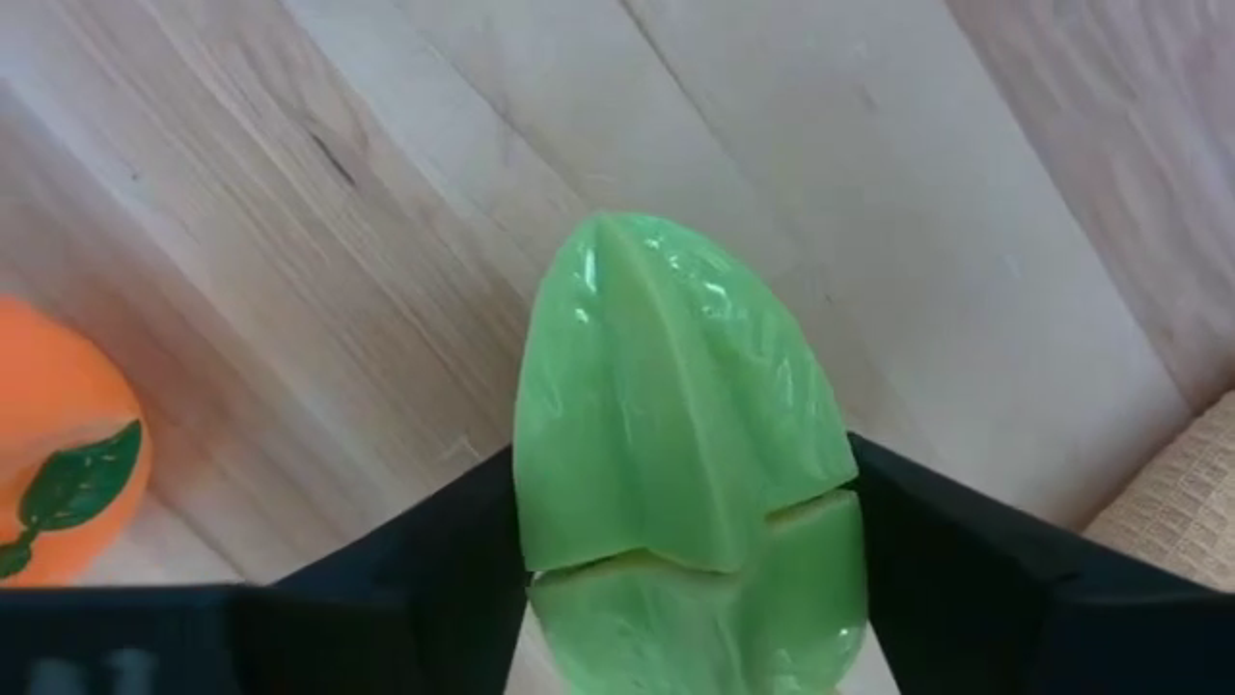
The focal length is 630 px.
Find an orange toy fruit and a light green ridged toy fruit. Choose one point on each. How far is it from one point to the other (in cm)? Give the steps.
Orange toy fruit: pixel (74, 443), depth ≈ 8.6 cm
Light green ridged toy fruit: pixel (691, 522), depth ≈ 8.3 cm
Offset in the image plane ≈ 8.6 cm
Depth offset = 8.6 − 8.3 = 0.3 cm
Total distance = √(offset in the image plane² + depth offset²) = √(8.6² + 0.3²) = 8.6 cm
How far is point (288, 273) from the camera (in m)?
0.109
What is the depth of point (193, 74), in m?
0.102
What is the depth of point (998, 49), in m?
0.106
